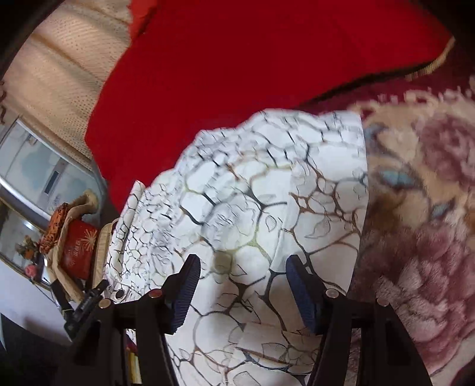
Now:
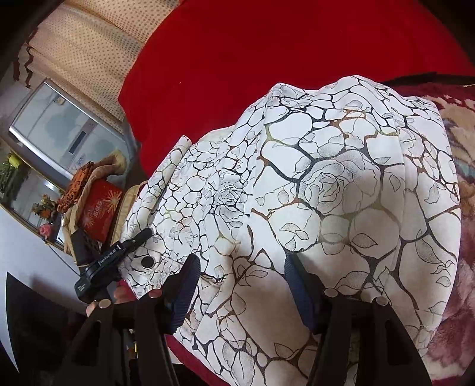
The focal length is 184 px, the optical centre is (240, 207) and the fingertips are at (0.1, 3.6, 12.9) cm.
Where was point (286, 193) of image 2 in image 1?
[195, 234]
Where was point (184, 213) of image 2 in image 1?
[141, 252]
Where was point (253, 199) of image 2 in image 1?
[174, 240]
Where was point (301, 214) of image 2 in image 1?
[203, 249]
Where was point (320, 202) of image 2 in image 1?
[214, 240]
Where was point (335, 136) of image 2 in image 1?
[229, 180]
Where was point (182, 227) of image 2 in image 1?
[140, 264]
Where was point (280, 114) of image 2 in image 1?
[194, 164]
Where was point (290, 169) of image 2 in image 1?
[198, 213]
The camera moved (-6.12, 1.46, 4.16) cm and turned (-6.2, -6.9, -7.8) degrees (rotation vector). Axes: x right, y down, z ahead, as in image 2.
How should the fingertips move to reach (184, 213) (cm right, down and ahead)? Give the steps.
Same point in image 1: (141, 252)
Lens distortion: too large to triangulate
Estimated depth ≈ 27.1 cm
Right of the camera ≈ -8.6 cm
Down from the camera ≈ 0.9 cm
Offset = (right, down, depth) - fingertips = (-8.6, 0.9, 27.1) - (0.1, 3.6, 12.9) = (-8.7, -2.7, 14.2) cm
Between the fingers? no
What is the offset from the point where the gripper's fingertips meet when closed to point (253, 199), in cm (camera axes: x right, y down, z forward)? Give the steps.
Same point in image 1: (174, 240)
Lens distortion: too large to triangulate
Estimated depth ≈ 15.9 cm
Right of the camera = (x - centre x) * depth / focal length = (253 - 240) * 15.9 / 184 = 1.1 cm
Down from the camera = (y - centre y) * depth / focal length = (199 - 207) * 15.9 / 184 = -0.7 cm
Offset = (right, down, depth) - fingertips = (1.1, -0.7, 15.9) - (0.1, 3.6, 12.9) = (1.0, -4.3, 3.0) cm
Between the fingers? no
